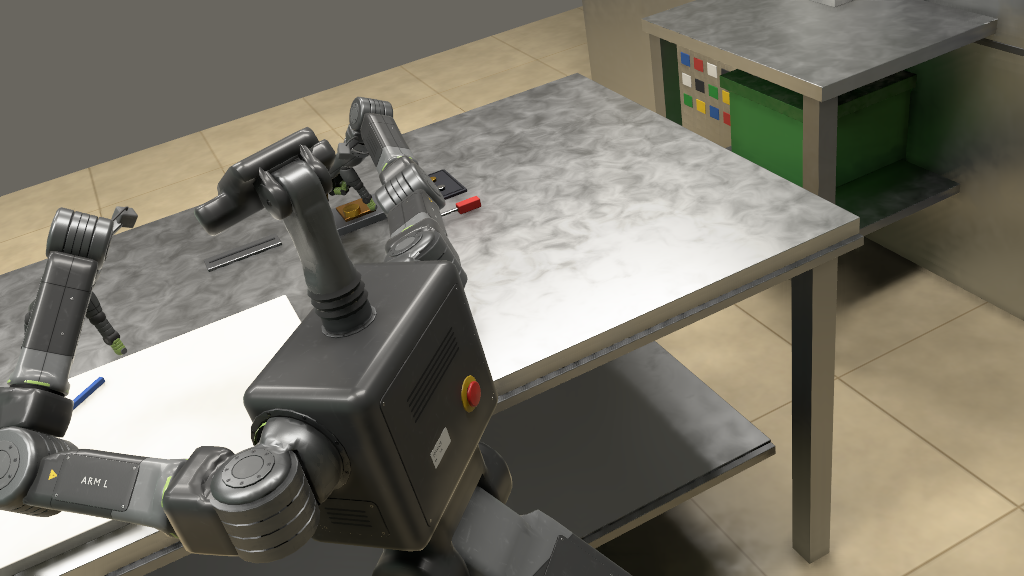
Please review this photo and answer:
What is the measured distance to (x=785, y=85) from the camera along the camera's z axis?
2.402m

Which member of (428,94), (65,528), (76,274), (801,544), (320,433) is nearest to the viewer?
(320,433)

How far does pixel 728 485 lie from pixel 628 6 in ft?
7.887

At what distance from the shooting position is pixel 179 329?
5.840ft

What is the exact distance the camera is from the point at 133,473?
1.031 meters

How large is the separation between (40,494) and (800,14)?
2.370m

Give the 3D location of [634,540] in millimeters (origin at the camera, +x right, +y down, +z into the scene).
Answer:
(302, 622, 2321)

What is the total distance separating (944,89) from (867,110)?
0.693ft

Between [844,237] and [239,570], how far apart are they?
4.586ft

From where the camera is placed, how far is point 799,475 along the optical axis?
2.064 metres

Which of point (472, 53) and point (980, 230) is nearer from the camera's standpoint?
point (980, 230)

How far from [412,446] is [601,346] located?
0.554 metres

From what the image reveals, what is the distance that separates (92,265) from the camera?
120.0cm

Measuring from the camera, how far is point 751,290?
1.651 m

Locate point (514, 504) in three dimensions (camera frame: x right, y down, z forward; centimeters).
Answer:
(0.5, 46.4, 202.1)

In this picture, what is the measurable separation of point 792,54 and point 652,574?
1377 millimetres

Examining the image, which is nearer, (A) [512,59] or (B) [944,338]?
(B) [944,338]

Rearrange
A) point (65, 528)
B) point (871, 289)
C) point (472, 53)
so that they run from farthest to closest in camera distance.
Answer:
1. point (472, 53)
2. point (871, 289)
3. point (65, 528)

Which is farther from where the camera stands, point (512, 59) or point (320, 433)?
point (512, 59)

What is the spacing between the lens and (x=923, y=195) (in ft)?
9.037

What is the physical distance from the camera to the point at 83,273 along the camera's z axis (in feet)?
3.904

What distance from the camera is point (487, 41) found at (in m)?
5.619

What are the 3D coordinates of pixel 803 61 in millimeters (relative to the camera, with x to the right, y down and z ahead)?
(751, -584, 2428)
